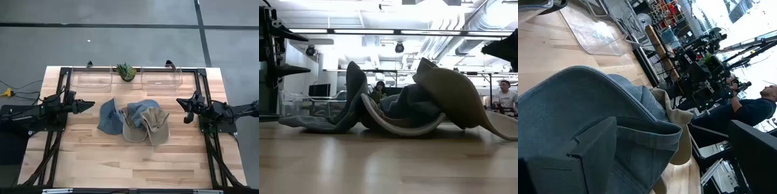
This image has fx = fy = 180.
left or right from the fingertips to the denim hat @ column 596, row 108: Left.
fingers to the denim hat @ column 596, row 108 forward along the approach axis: 119 mm.
